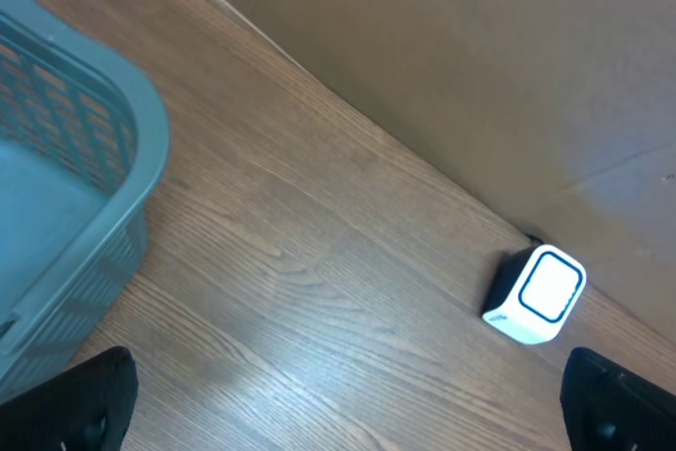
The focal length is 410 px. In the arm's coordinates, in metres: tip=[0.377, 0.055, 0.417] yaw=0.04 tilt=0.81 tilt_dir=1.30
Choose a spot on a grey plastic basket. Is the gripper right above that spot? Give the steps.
Grey plastic basket: pixel (41, 89)
Spot straight below the gripper: (227, 356)
Offset right in the image ≈ -0.168 m
Offset up in the image ≈ 0.191 m
Image right, in the arm's axes = (cos(yaw), sin(yaw)) = (cos(0.04), sin(0.04)) = (0.999, 0.040)
Image up, in the arm's axes = (-sin(yaw), cos(yaw)) = (-0.040, 0.999)
Move = offset right × image right + offset up × image up = -0.168 × (0.999, 0.040) + 0.191 × (-0.040, 0.999) = (-0.175, 0.184) m
New position = tip + move = (0.377, 0.055) + (-0.175, 0.184) = (0.202, 0.239) m
Length of the move = √((-0.175)² + 0.184²) = 0.254 m
Lined up (within 0.02 m)? 0.254 ≥ 0.02, so no
